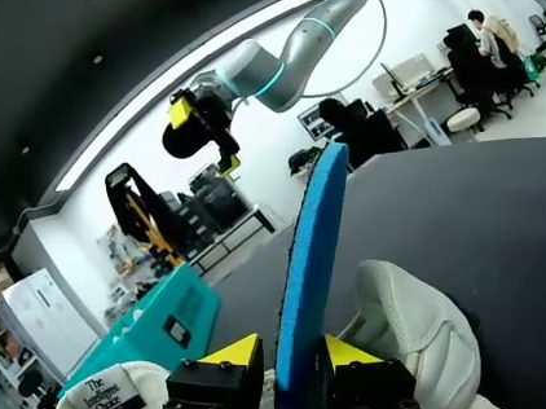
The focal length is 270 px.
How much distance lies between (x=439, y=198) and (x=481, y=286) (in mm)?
214

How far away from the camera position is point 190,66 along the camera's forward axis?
280.6cm

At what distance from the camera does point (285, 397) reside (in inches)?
3.18

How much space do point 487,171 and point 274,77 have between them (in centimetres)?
43.3

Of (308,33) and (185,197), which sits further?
(185,197)

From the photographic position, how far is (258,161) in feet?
9.960

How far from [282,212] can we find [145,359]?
9.244ft

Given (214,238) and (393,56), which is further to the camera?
(393,56)

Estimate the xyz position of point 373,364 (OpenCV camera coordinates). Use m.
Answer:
(0.032, 0.052, 0.074)

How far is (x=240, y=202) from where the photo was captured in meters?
2.764

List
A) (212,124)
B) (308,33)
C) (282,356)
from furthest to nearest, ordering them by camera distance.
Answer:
(308,33), (212,124), (282,356)

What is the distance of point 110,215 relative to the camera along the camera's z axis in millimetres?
3065

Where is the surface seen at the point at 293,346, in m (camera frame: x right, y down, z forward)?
(0.006, 0.047, 0.083)

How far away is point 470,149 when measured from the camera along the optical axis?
41.6 centimetres

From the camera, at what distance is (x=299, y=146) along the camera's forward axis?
304.6 cm

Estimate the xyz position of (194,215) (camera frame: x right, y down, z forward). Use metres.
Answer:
(-0.799, 0.102, 2.716)

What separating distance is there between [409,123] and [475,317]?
125.52 inches

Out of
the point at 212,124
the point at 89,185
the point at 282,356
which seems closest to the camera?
the point at 282,356

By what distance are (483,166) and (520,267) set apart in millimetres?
245

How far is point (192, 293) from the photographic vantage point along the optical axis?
57.5 cm

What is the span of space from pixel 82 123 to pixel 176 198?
1.587m

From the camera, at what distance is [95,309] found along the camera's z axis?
2.641 m

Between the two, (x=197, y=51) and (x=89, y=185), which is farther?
(x=89, y=185)
